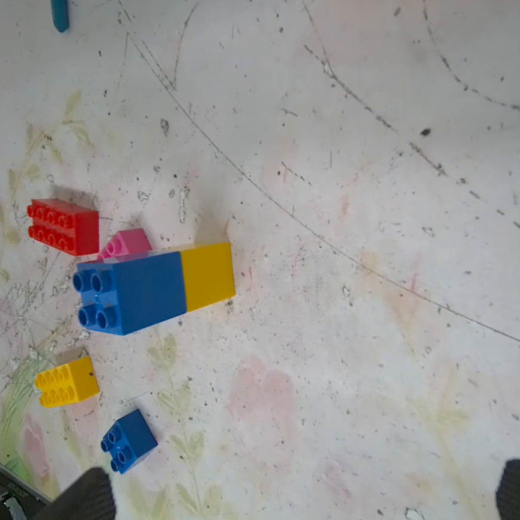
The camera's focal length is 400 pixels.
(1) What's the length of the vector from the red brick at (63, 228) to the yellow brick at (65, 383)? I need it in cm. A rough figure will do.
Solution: 13 centimetres
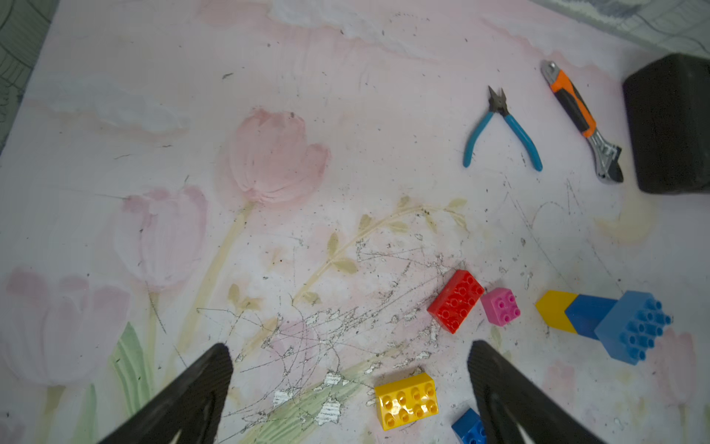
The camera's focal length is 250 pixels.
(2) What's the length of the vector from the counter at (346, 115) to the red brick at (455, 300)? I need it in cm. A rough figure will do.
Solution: 24 centimetres
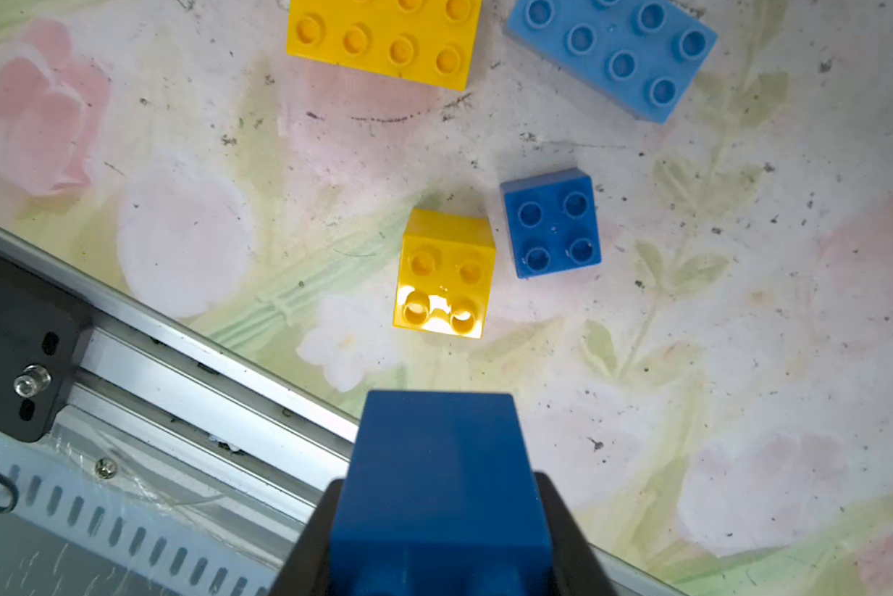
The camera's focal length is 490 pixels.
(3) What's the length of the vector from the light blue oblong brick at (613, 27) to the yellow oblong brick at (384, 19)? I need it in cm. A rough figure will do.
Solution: 8 centimetres
